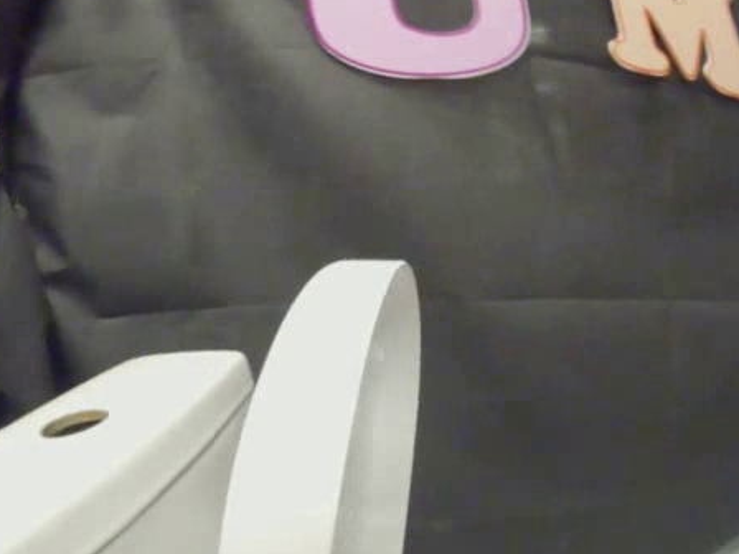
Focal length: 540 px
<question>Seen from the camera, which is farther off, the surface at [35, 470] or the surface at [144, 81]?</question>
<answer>The surface at [144, 81]</answer>
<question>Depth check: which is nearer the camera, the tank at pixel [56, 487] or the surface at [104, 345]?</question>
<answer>The tank at pixel [56, 487]</answer>
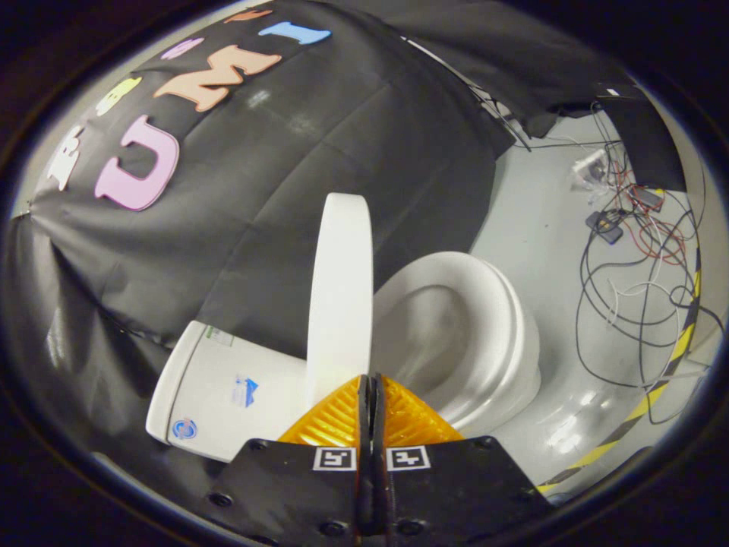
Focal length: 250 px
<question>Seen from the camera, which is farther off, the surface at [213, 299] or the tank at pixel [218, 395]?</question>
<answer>The surface at [213, 299]</answer>
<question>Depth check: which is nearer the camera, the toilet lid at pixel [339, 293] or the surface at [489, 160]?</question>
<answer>The toilet lid at pixel [339, 293]</answer>
